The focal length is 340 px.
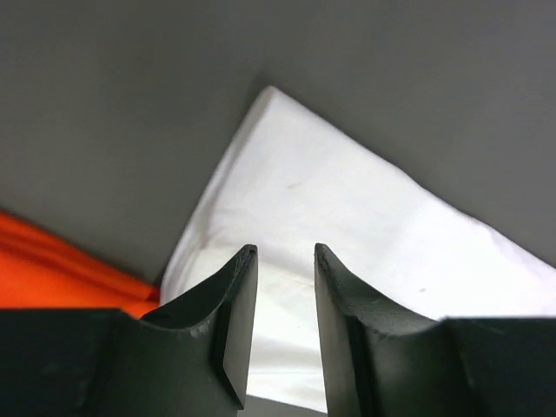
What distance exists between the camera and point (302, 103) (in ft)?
0.779

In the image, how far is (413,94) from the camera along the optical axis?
26.1cm

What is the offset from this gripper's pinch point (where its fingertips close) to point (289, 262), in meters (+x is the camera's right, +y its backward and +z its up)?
(0.005, -0.123, -0.024)

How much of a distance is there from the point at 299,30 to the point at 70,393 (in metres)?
0.235

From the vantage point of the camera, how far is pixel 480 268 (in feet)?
1.124

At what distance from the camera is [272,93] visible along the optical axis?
0.742 feet

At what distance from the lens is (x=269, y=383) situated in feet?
1.009

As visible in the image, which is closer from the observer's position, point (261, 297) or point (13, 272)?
point (13, 272)

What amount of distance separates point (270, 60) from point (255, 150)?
0.060 meters

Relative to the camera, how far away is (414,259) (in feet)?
1.023

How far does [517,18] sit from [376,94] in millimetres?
134

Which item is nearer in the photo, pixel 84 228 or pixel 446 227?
pixel 84 228

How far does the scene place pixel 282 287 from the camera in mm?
277

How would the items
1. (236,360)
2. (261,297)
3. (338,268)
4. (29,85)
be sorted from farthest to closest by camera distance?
(261,297)
(29,85)
(338,268)
(236,360)

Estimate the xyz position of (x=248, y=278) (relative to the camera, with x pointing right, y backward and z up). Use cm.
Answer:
(-1.1, -11.2, -2.3)

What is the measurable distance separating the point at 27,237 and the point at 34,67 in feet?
0.324

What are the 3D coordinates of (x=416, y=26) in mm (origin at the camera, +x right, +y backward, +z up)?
(97, -244, 133)

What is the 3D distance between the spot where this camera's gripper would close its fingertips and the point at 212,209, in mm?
106

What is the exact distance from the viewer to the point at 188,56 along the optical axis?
0.679 ft

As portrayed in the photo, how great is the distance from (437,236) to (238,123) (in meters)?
0.208

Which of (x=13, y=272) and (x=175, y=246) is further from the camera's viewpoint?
(x=175, y=246)

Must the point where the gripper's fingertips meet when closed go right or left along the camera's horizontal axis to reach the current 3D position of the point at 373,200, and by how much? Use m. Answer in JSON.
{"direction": "right", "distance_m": 0.073}

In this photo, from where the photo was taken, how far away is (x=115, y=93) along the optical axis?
20.2 cm

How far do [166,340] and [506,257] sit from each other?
39.4 centimetres

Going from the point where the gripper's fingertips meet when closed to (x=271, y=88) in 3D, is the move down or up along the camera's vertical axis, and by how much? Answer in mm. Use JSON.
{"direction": "up", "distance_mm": 100}

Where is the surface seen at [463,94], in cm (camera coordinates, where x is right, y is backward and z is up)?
(14.8, -27.5, 9.4)

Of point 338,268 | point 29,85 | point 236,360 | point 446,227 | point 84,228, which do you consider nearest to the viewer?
point 236,360
